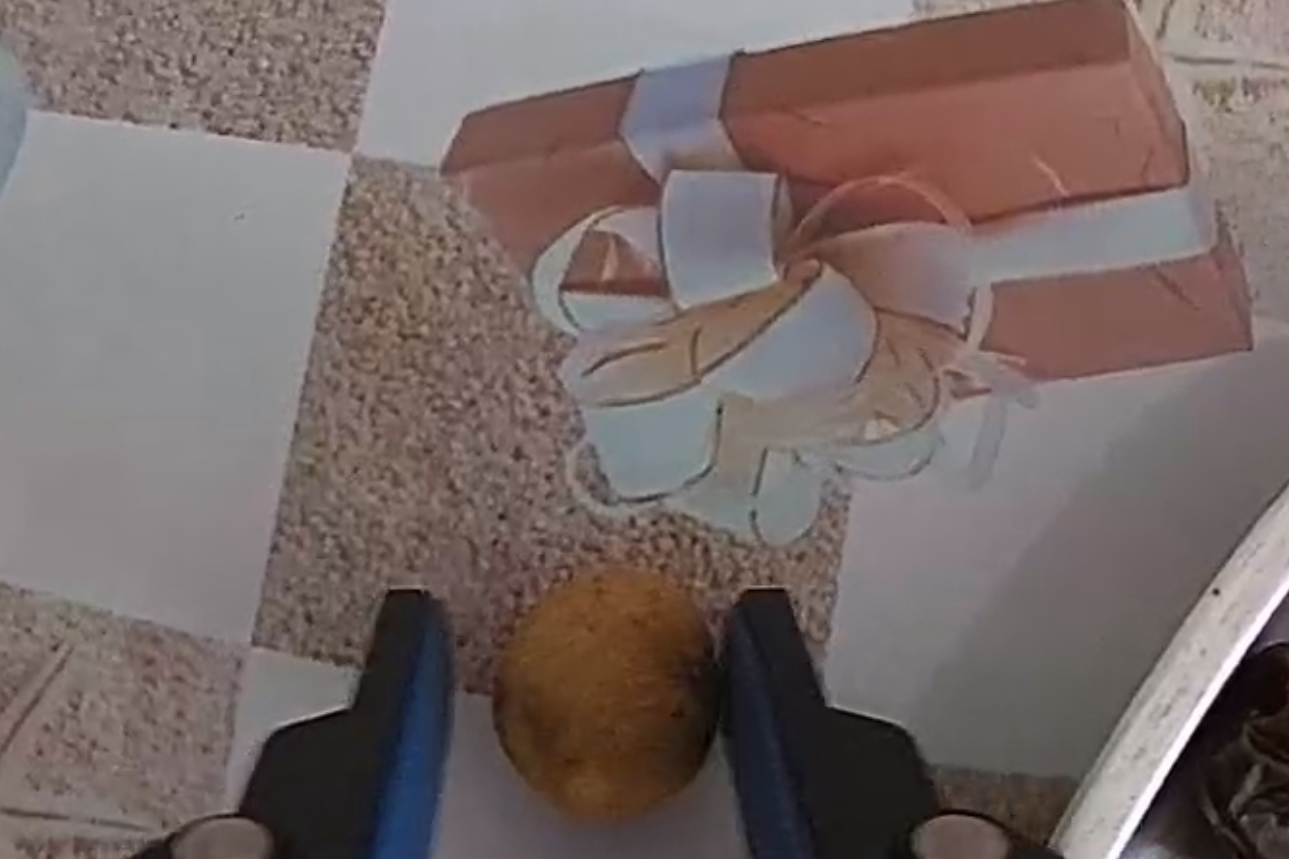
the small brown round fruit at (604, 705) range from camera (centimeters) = 11.2
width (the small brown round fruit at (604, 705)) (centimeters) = 2.2
